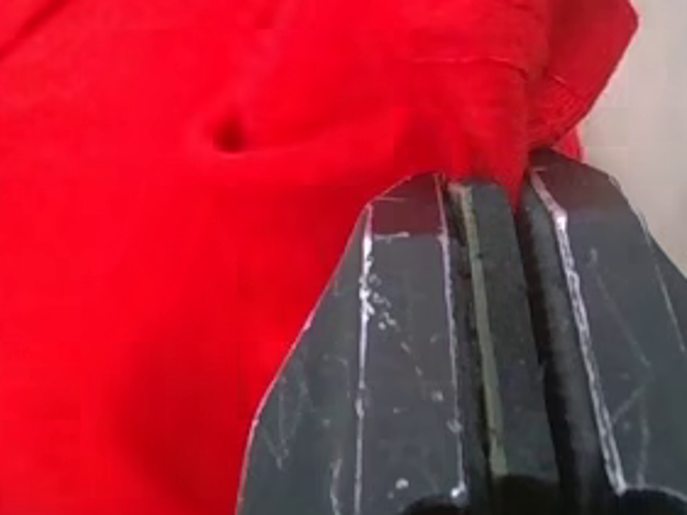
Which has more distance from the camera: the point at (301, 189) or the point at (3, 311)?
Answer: the point at (3, 311)
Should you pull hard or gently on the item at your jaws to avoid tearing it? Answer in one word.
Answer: Gently
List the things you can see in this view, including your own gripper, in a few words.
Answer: Red cloth, dark gripper jaws, pale surface
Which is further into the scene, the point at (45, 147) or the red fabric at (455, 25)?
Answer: the point at (45, 147)
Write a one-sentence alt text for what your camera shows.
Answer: Scratched dark gripper jaws at the edge of a piece of red fabric, with a pale surface behind.
